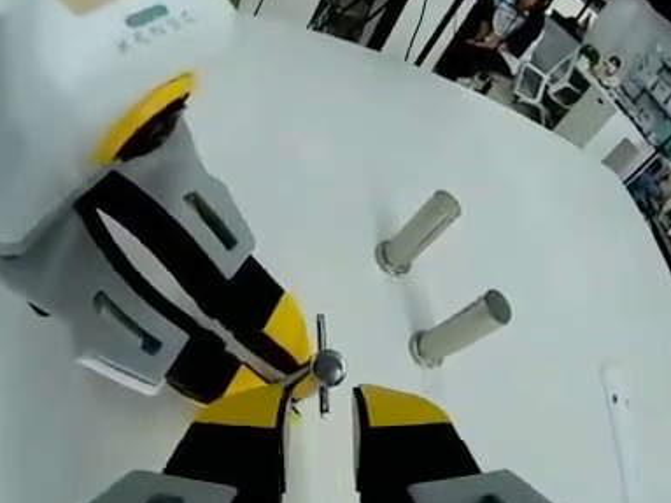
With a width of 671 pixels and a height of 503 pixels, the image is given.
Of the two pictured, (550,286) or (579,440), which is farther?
(550,286)

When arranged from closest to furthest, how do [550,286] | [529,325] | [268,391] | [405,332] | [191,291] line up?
[268,391]
[191,291]
[405,332]
[529,325]
[550,286]

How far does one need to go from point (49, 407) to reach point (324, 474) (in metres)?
0.13

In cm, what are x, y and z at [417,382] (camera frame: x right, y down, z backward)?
(5.0, 7.8, -20.8)

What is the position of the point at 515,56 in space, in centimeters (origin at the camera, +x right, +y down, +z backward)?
(113.0, -114.5, -184.1)

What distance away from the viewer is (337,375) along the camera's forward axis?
123mm

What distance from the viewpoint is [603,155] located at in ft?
8.79

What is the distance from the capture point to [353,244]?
0.24 metres

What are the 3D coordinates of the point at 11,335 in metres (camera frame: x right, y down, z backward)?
(-0.152, 0.044, -0.123)

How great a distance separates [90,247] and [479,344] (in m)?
0.24

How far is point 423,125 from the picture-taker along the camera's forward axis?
378mm

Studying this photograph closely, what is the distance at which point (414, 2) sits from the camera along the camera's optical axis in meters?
1.61

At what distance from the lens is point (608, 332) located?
0.34 m

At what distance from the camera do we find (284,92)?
0.31 metres

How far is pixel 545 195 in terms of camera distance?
433 mm

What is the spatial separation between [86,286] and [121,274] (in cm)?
1.3

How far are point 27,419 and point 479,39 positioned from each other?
7.885 ft

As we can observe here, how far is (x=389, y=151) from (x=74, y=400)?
30.0cm

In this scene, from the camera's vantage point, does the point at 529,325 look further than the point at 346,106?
No

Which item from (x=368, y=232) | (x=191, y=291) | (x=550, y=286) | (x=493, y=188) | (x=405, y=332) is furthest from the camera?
(x=493, y=188)

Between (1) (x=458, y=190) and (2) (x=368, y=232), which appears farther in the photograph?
(1) (x=458, y=190)

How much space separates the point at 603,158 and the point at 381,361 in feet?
11.95

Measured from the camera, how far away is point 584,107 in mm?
2560
